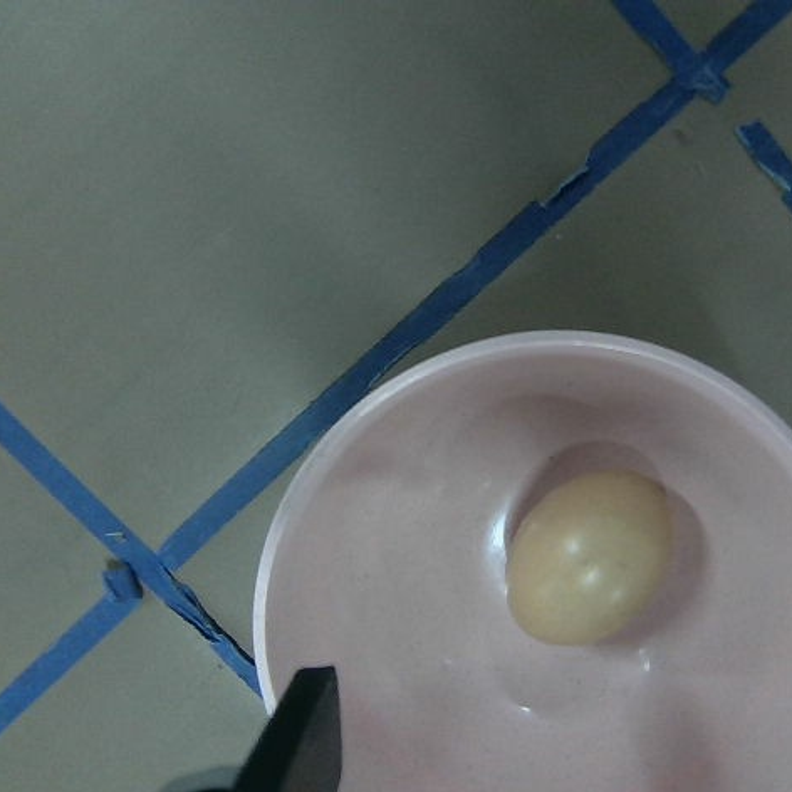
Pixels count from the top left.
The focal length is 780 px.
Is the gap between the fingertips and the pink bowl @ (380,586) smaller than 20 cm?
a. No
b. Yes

b.

